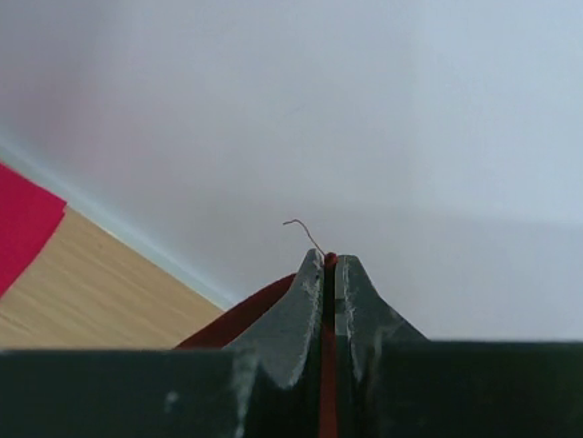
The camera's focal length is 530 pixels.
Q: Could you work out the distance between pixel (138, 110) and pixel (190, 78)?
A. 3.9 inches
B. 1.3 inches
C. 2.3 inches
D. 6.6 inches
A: A
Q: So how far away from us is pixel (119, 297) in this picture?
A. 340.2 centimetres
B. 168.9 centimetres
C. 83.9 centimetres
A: C
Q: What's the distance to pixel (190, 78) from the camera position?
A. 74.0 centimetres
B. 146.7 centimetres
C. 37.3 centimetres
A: A
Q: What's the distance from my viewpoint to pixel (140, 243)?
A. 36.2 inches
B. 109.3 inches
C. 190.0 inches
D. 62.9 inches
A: A
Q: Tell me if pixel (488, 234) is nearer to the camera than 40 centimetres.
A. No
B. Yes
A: A
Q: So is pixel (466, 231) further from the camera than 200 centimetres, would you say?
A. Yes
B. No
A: B
